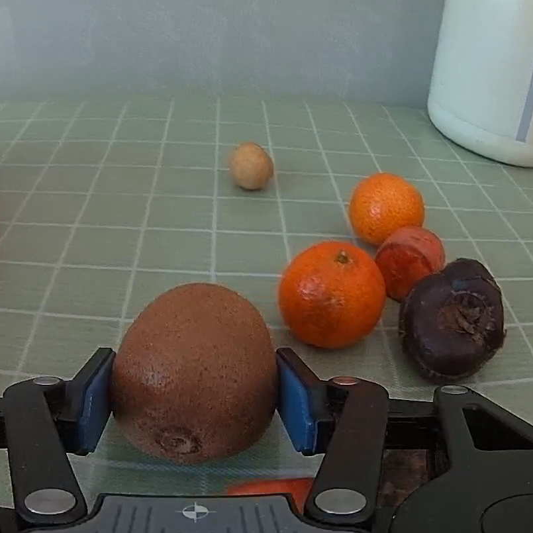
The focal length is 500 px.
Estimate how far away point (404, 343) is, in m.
0.178
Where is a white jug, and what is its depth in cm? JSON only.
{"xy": [521, 1], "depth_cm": 26.1}
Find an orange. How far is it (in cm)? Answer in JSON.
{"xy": [332, 296], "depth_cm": 17.2}
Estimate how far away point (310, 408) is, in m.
0.102
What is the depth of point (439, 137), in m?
0.361
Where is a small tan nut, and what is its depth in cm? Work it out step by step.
Location: (251, 165)
Endpoints: (250, 142), (250, 191)
Size in the image = 191 - 142 = 49 px
True size ~ 2.8 cm
Depth = focal length * true size / size in the image = 500 * 2.8 / 49 = 28.6 cm
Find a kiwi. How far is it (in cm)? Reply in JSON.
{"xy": [194, 372], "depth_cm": 11.6}
